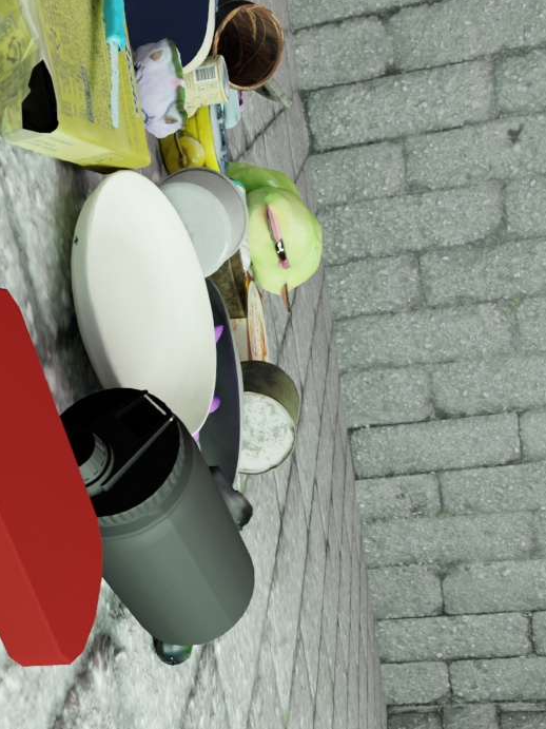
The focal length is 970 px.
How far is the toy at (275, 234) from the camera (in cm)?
109.0
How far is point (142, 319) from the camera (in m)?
0.630
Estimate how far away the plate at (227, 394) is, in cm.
81.0
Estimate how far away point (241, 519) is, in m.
0.694
